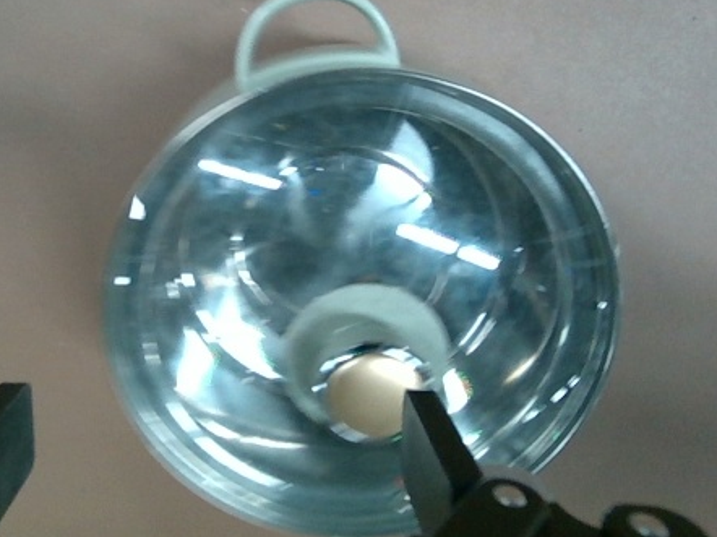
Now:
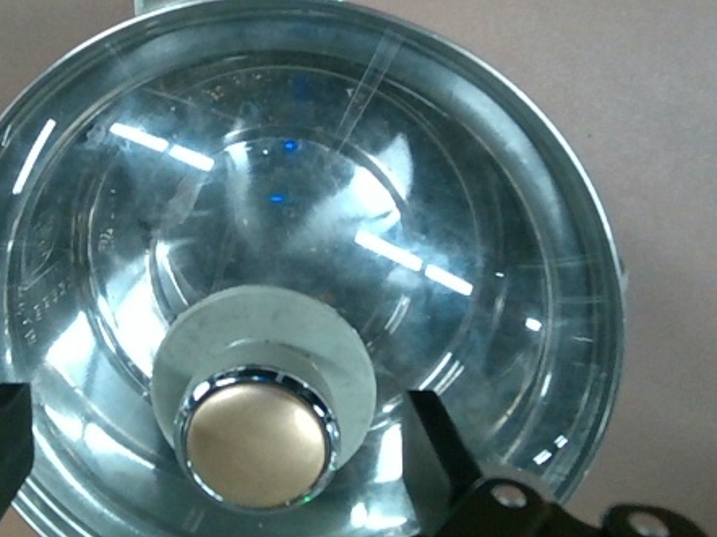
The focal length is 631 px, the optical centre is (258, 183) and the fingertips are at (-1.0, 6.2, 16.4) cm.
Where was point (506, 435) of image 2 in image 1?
[533, 378]
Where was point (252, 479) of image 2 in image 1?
[377, 420]
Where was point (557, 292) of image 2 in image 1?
[566, 260]
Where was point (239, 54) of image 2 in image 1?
[314, 107]
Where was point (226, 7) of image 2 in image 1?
[313, 78]
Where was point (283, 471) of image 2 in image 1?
[395, 412]
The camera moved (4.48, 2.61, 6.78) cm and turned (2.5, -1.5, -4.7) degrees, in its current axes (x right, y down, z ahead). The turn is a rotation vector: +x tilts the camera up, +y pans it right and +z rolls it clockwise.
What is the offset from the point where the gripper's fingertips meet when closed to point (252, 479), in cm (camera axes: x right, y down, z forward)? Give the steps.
Same point in image 1: (377, 420)
Lens distortion: small
Corrected for the turn = (377, 420) rotated by (-2.5, 1.5, 4.7) degrees = (375, 463)
Shift in x = 375 - 252 = 123 px
Pixels from centre = 375 - 258 = 117 px
Depth = (focal length × move right - pixels from centre × move ahead) / shift = (631 × 4.48 - 117 × 6.78) / 123 = (2826.88 - 793.26) / 123 = 2033.62 / 123 = 16.5 cm
Right of the camera = (x - centre x) × depth / focal length = (252 - 258) × 16.5 / 631 = -0.2 cm
Down from the camera = (y - centre y) × depth / focal length = (479 - 183) × 16.5 / 631 = 7.7 cm
Offset = (right, down, depth) - fingertips = (-0.2, 7.7, 16.5) - (-1.0, 6.2, 16.4) = (0.8, 1.5, 0.1) cm
Would the fingertips close on that exact spot? maybe
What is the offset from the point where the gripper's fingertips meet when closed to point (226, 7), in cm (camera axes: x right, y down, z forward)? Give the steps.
Same point in image 1: (313, 78)
Lens distortion: small
Corrected for the turn = (313, 78) rotated by (-2.5, 1.5, 4.7) degrees = (337, 111)
Shift in x = 337 - 226 = 111 px
Pixels from centre = 337 - 258 = 79 px
Depth = (focal length × move right - pixels from centre × move ahead) / shift = (631 × 4.48 - 79 × 6.78) / 111 = (2826.88 - 535.62) / 111 = 2291.26 / 111 = 20.6 cm
Right of the camera = (x - centre x) × depth / focal length = (226 - 258) × 20.6 / 631 = -1.0 cm
Down from the camera = (y - centre y) × depth / focal length = (7 - 183) × 20.6 / 631 = -5.7 cm
Offset = (right, down, depth) - fingertips = (-1.0, -5.7, 20.6) - (-1.0, 6.2, 16.4) = (0.0, -11.9, 4.2) cm
Would the fingertips close on that exact spot? no
